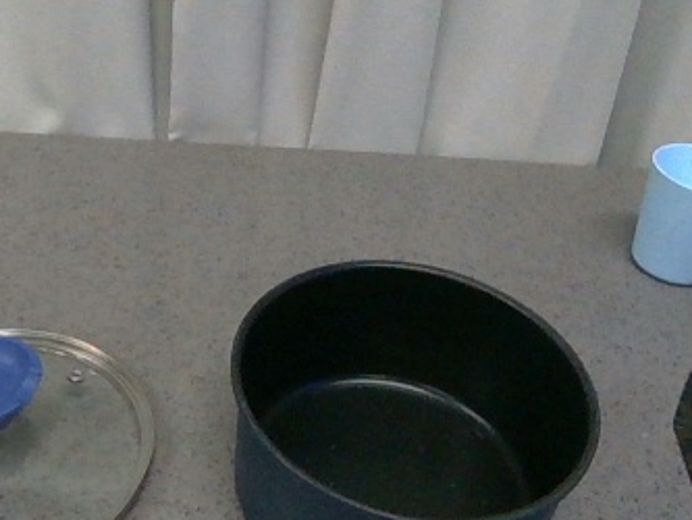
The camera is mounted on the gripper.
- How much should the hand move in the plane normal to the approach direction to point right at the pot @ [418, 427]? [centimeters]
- 8.5 centimeters right, 25.4 centimeters down
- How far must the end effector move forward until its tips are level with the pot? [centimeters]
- 26.6 centimeters
